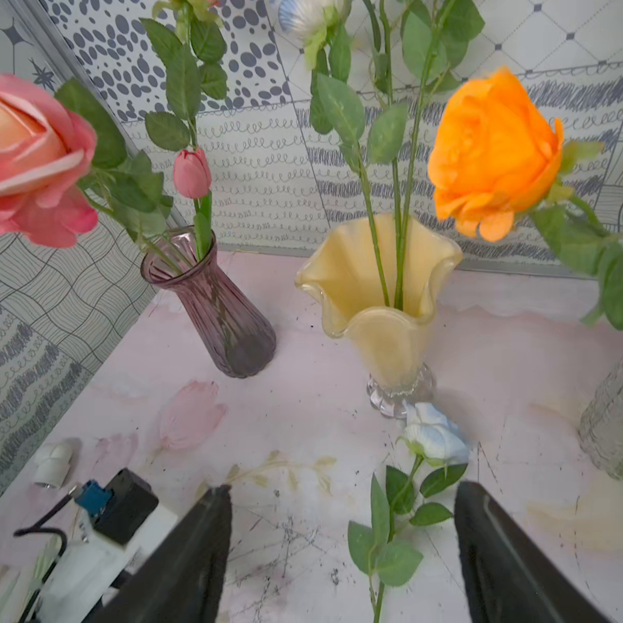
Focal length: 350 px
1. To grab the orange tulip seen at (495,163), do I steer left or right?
Right.
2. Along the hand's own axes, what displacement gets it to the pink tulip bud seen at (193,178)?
14.7cm to the left; 3.8cm up; 29.8cm forward.
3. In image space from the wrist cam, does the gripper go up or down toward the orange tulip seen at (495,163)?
Up.
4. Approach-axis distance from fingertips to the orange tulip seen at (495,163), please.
10.3cm.
